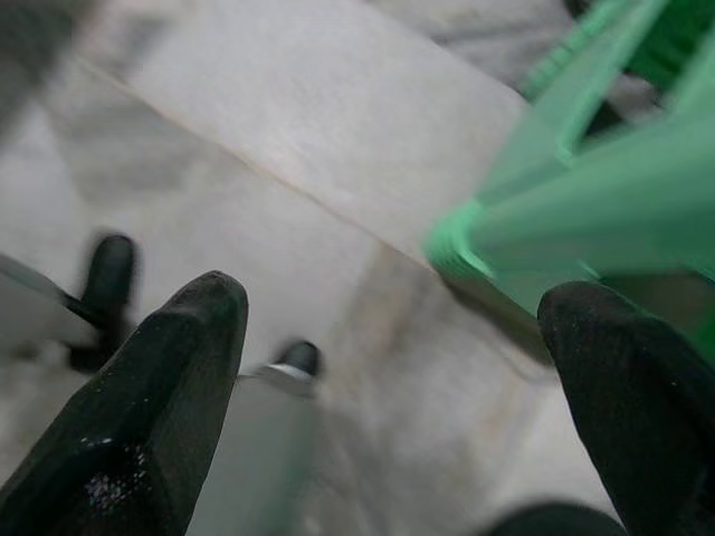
Q1. Would you say the surface at column 212, row 217 is behind the surface at column 167, row 319, depth-wise, from the camera's view? Return a boolean.
A1. True

Q2. How far does the camera sit from the surface at column 308, row 208?
A2. It's about 0.652 m away.

Q3. Estimate the distance between the camera and the surface at column 453, row 345.
A3. Looks like 0.655 m.

Q4. Could you tell me how far apart the surface at column 127, row 259 and the surface at column 167, row 319 really are?
A4. approx 0.626 m

Q5. Tell me which of the surface at column 205, row 44 and the surface at column 191, row 297 sits nearer to the lens.
A5. The surface at column 191, row 297 is the nearer one.

Q6. How far from the camera would you say the surface at column 127, row 259 is?
A6. Roughly 0.628 m from the viewpoint.

Q7. Any idea how far the surface at column 453, row 345 is from the surface at column 191, row 297?
A7. approx 0.606 m

